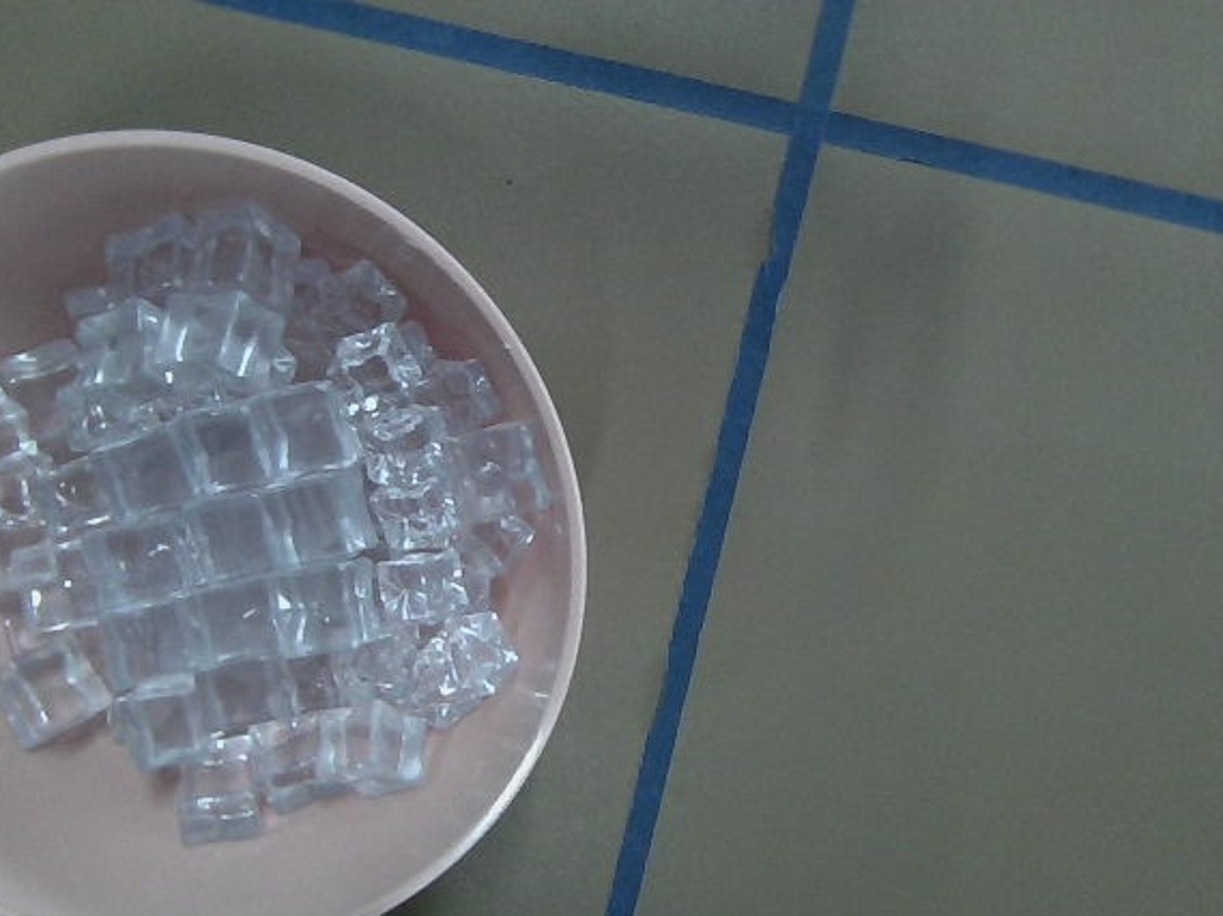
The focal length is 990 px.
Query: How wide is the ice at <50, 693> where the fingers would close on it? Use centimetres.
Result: about 2.9 cm
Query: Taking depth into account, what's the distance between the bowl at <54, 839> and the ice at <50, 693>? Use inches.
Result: about 1.7 in
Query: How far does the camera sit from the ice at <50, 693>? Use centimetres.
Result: about 29.5 cm
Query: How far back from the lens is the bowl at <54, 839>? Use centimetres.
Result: about 28.1 cm
